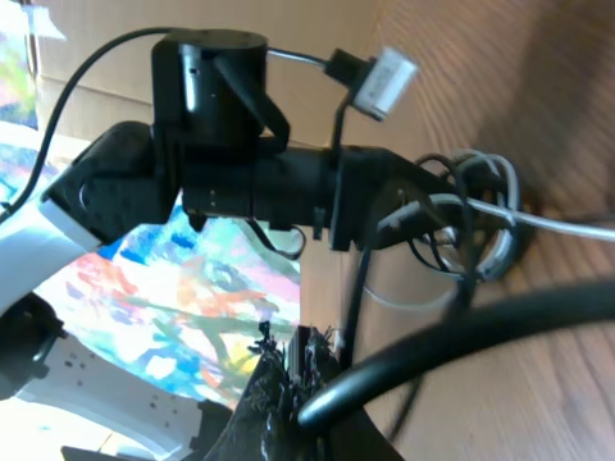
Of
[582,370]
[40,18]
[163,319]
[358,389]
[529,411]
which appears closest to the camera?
[358,389]

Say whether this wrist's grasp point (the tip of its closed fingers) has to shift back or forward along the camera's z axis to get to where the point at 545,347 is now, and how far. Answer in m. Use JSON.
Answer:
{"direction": "forward", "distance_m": 0.128}

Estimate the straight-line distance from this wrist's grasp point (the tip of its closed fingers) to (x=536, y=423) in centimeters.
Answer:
18.4

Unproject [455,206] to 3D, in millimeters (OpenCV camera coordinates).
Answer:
(98, -16, 281)

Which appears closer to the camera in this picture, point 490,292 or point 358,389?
point 358,389

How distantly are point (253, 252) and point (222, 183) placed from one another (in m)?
0.83

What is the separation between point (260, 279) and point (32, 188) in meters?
0.88

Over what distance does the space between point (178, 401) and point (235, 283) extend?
0.68 meters

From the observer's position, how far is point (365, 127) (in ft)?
2.10

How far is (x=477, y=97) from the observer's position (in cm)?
34.4

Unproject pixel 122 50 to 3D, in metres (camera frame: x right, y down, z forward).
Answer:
(-0.344, -0.334, 0.749)

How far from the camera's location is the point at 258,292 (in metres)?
1.19

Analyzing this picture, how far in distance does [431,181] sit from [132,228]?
7.89 inches

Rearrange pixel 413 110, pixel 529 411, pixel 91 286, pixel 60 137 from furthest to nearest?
pixel 91 286
pixel 60 137
pixel 413 110
pixel 529 411

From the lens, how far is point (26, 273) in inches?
11.60

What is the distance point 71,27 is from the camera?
0.72m

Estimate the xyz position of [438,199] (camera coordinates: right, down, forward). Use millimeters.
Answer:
(86, -21, 280)

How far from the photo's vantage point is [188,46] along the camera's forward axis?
23.3 centimetres

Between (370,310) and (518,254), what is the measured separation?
0.22 m

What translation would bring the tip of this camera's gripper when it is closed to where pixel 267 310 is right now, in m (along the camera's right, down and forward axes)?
(-0.117, 0.205, 1.147)

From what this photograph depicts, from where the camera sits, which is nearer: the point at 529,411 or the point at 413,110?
the point at 529,411

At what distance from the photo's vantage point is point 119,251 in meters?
1.10

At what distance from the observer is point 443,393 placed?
11.76 inches

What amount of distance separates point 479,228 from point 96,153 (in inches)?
10.19

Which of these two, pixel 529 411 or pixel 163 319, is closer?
pixel 529 411

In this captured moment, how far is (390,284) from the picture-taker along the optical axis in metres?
0.42

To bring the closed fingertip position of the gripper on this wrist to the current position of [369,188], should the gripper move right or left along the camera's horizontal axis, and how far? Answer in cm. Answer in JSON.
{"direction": "right", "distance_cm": 4.4}
